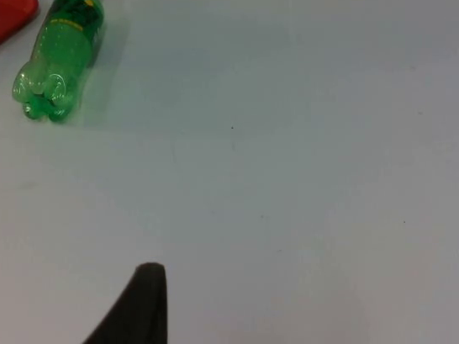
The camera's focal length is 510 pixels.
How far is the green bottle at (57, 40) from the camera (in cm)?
51.9
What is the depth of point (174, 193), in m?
0.473
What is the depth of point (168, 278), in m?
0.417
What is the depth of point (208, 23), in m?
0.646
